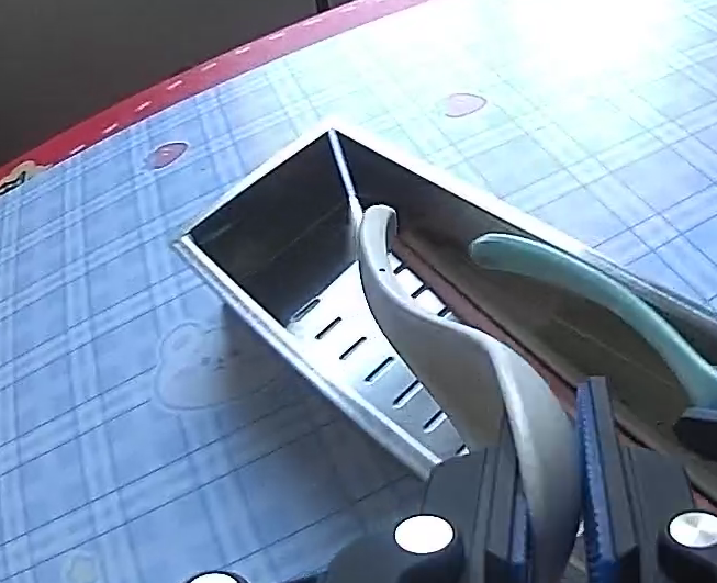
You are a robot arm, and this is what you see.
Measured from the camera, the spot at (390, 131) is 360 millimeters away.
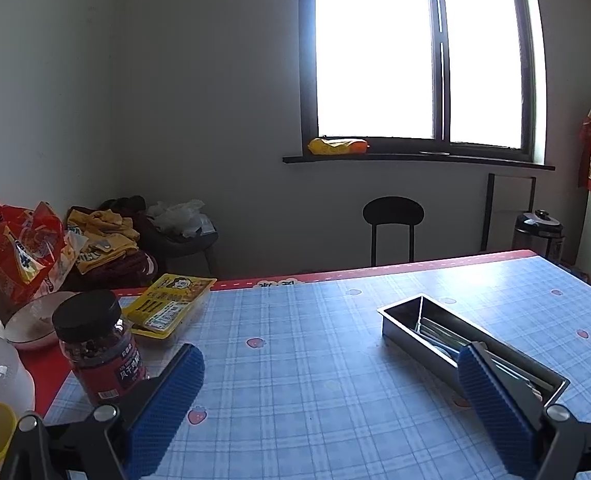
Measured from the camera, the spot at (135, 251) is 855 millimeters away.
